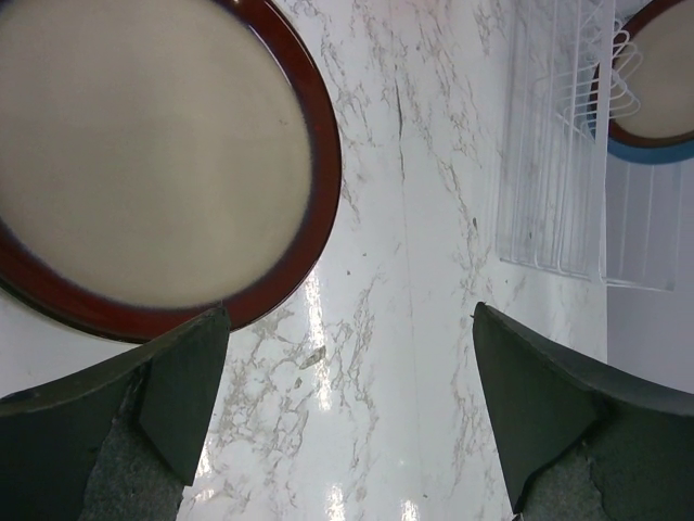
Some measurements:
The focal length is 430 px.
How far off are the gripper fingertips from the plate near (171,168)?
14.2 cm, roughly.
